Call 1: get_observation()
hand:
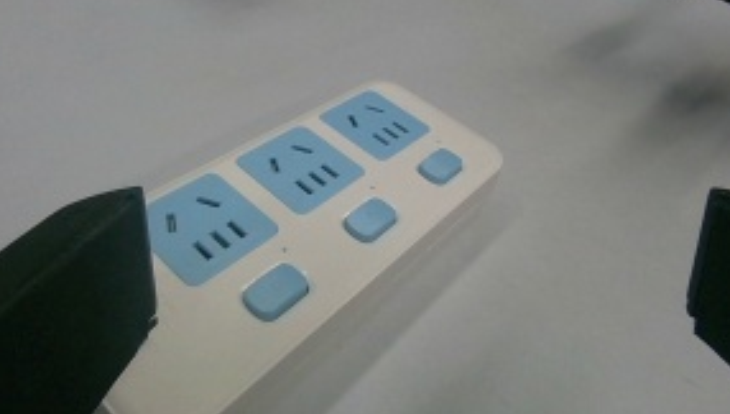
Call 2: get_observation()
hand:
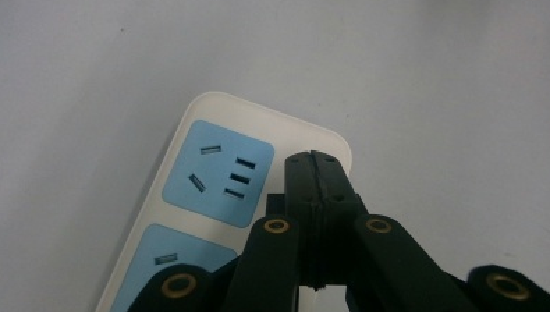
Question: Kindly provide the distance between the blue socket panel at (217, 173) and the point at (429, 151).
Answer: 4.5 in

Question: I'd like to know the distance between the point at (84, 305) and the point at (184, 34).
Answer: 5.4 in

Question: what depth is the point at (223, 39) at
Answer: 6.5 in

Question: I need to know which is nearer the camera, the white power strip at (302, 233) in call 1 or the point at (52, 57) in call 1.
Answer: the white power strip at (302, 233) in call 1

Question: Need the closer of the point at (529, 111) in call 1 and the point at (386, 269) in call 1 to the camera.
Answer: the point at (386, 269) in call 1

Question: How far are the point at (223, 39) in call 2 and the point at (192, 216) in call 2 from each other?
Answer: 3.9 in

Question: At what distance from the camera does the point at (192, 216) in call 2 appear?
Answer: 4.4 in

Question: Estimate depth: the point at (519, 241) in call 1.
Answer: 9.2 in

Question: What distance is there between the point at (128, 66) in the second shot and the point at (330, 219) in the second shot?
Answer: 5.3 in

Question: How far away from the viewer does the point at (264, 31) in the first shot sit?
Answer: 12.2 in

